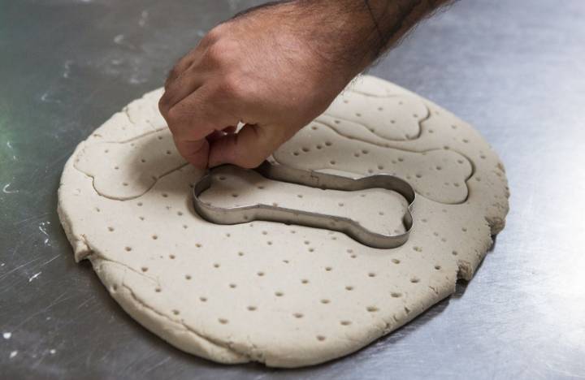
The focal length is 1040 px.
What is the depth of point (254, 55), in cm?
72.6
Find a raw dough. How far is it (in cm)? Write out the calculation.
Position in the image: (283, 261)
Endpoints: (75, 248), (507, 209)
Size in the image = sqrt((507 - 75)**2 + (248 - 209)**2) = 434 px
Actual size ~ 30.6 cm
Distance = focal length * actual size / size in the image = 1040 * 30.6 / 434 = 73.3 cm
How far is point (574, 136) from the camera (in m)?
0.908
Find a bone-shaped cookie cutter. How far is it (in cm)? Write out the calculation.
Position in the image: (309, 216)
Endpoints: (192, 195), (410, 209)
Size in the image = sqrt((410 - 192)**2 + (209 - 195)**2) = 218 px
Actual size ~ 15.7 cm
Distance = focal length * actual size / size in the image = 1040 * 15.7 / 218 = 74.9 cm
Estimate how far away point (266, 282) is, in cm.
70.0
